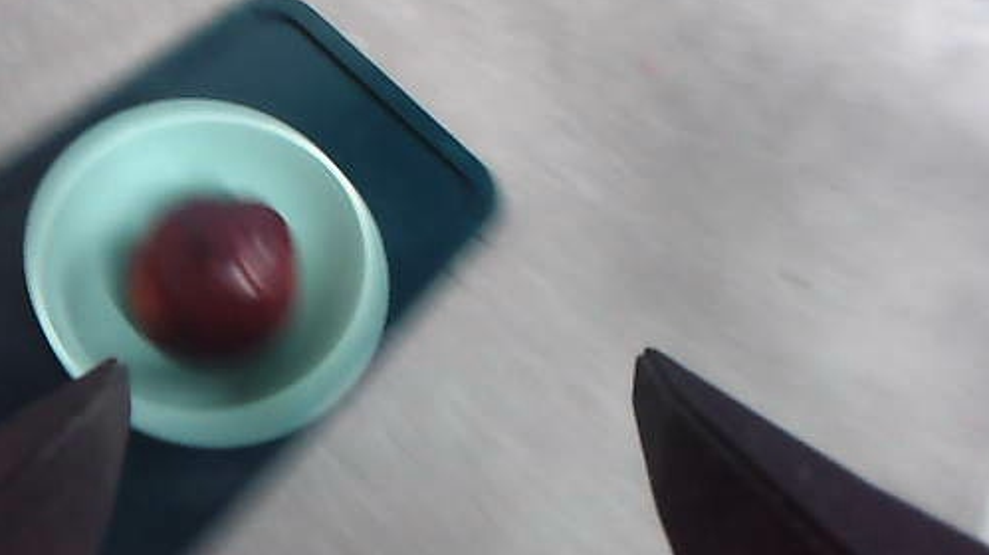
grip width for the plum (centimetres): 6.2
3D distance between the plum at (215,274) and the bowl at (333,185) (centimetres): 6.1
lens-to-plum distance (centimetres): 31.9
estimated depth of the bowl (centimetres): 35.3
